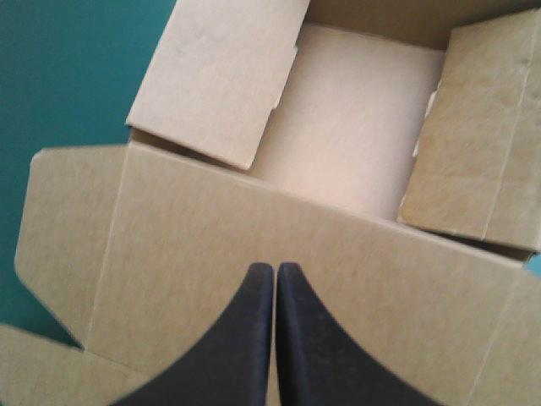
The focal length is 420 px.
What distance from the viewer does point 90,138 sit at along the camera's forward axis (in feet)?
1.429

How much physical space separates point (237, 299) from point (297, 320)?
15 mm

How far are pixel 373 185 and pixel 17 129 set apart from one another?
0.377 metres

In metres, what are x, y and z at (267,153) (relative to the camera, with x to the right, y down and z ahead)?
(-0.002, -0.028, 0.388)

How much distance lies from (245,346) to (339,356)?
17 mm

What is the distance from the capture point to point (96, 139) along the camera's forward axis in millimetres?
434

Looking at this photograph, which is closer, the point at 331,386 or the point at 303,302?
the point at 331,386

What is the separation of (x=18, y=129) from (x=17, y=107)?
0.026m

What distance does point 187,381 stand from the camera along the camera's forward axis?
2.56 inches

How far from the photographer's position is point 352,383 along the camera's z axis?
6.5 centimetres

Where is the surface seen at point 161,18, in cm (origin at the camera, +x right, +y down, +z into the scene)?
(-11.4, -17.5, 44.7)

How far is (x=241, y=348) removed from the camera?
76mm

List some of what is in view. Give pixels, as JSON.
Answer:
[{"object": "tray floor", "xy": [355, 127]}, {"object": "lid panel", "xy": [253, 245]}]

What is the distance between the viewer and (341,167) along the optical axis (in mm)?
374

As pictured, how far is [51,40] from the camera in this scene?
0.472m

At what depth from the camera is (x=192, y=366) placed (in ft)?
0.231

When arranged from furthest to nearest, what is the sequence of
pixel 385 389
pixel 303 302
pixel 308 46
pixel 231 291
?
pixel 308 46, pixel 231 291, pixel 303 302, pixel 385 389
